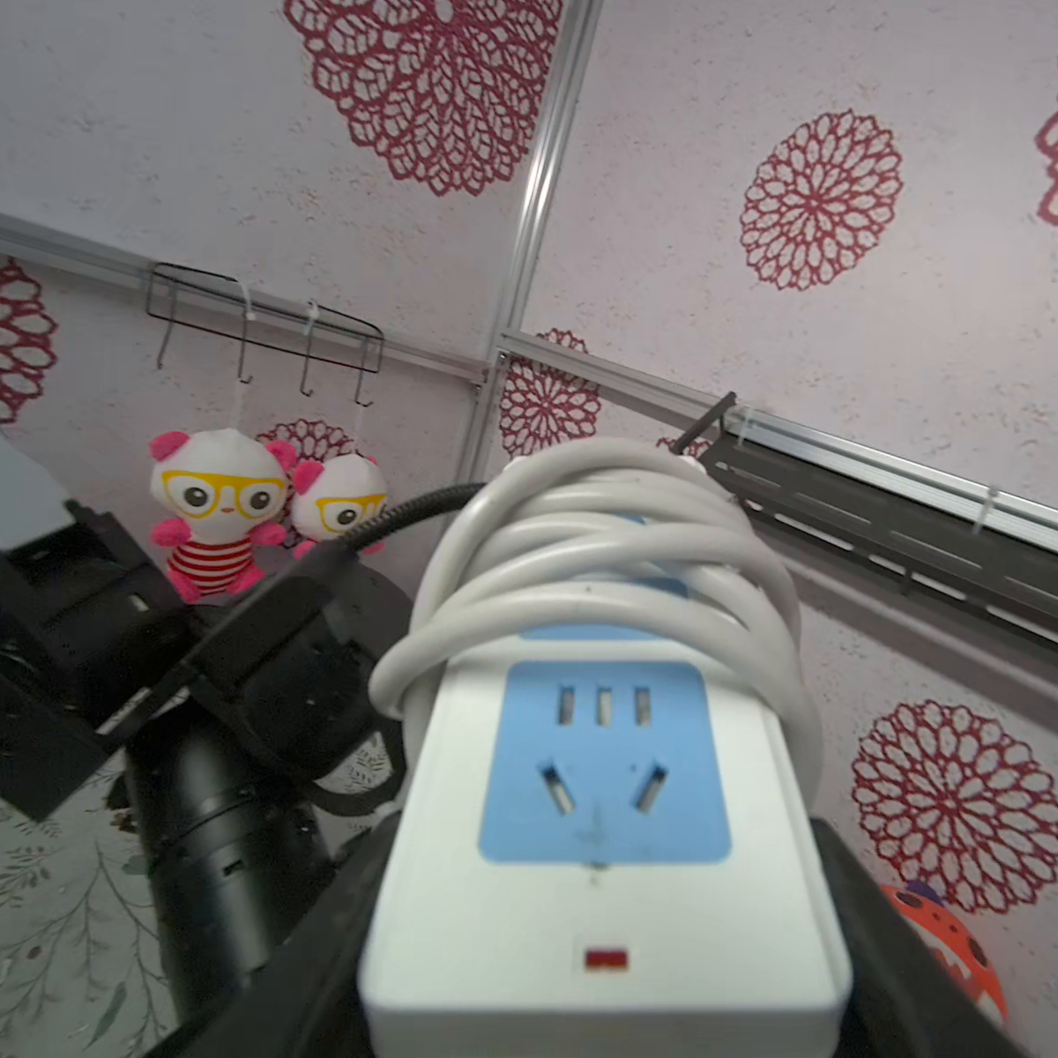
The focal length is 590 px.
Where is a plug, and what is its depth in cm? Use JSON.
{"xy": [603, 777], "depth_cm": 8.2}
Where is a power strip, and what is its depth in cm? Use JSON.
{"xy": [608, 912], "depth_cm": 6.8}
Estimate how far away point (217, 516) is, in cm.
64.6
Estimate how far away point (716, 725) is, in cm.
9.0
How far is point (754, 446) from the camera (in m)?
0.635
